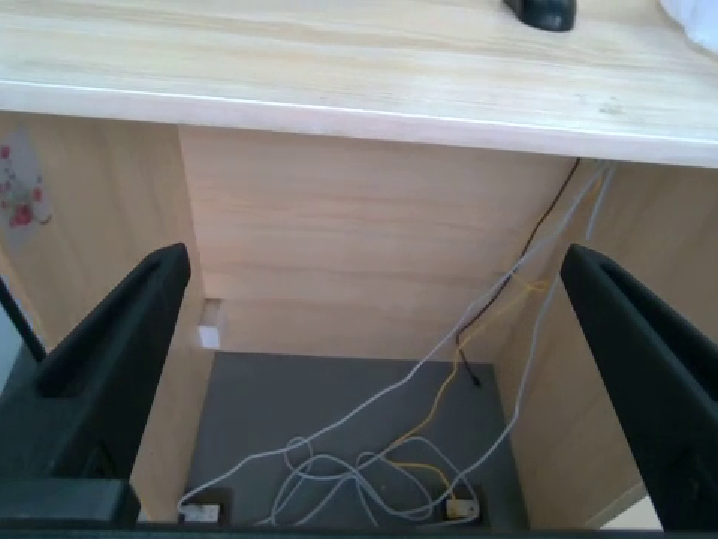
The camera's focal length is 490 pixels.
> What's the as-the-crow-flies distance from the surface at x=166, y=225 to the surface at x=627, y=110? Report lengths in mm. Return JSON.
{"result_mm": 678}
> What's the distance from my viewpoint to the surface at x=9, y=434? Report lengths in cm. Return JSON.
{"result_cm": 7.3}
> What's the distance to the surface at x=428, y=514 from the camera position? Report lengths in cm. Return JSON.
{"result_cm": 108.5}
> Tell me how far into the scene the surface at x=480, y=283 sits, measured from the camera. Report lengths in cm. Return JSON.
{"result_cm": 112.6}
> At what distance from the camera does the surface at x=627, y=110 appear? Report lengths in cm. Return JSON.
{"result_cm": 31.8}
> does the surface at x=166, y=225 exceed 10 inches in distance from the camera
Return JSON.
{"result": true}
